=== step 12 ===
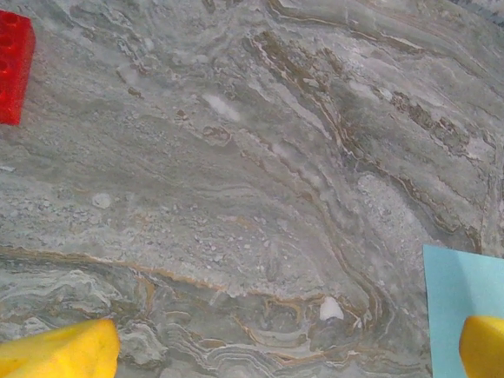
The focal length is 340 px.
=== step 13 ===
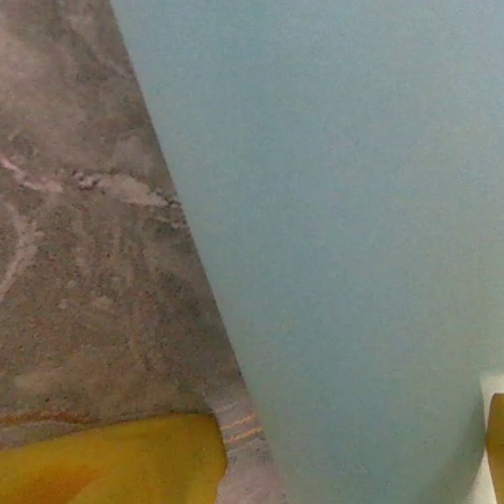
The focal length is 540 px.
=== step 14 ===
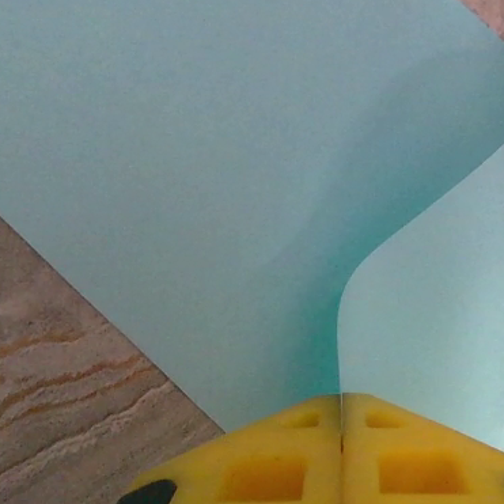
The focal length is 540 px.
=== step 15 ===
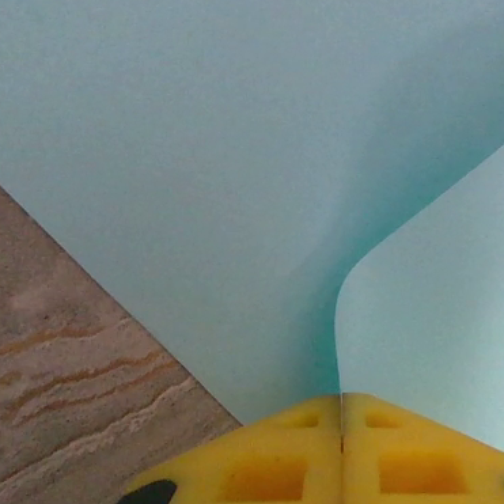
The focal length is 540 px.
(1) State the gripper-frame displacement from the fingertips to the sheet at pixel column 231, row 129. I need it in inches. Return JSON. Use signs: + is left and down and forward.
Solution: {"left_in": 0.7, "down_in": -1.8, "forward_in": 0.9}
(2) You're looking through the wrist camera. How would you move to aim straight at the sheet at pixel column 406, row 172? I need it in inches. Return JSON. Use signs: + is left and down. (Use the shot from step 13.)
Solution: {"left_in": -0.4, "down_in": -1.7}
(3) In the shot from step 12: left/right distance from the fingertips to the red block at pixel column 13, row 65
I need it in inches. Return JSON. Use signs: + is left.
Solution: {"left_in": 6.2}
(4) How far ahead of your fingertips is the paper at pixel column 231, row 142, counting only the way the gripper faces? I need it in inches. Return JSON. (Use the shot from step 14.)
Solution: {"estimate_in": 1.1}
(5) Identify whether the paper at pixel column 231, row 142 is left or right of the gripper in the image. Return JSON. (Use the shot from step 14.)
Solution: {"estimate": "left"}
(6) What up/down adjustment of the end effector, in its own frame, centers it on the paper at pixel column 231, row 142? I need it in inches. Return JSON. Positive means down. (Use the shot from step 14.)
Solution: {"down_in": -1.7}
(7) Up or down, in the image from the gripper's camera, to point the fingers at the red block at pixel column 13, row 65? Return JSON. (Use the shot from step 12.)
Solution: {"estimate": "up"}
